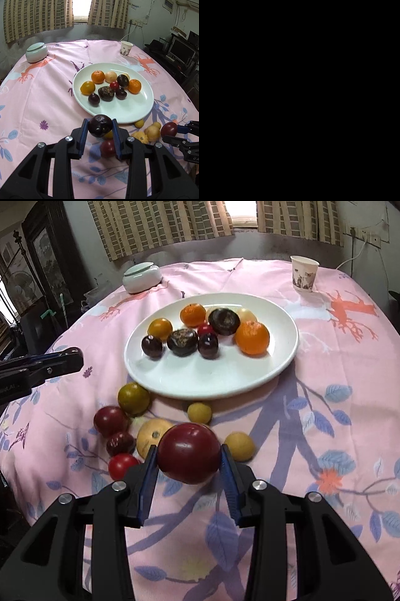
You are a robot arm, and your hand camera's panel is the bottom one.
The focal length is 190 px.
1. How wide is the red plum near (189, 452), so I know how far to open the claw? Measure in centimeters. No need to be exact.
4 centimeters
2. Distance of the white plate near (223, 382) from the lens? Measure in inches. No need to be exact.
9 inches
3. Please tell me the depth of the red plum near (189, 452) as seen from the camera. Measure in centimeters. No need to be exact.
10 centimeters
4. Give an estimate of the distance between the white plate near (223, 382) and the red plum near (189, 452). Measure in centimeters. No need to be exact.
14 centimeters
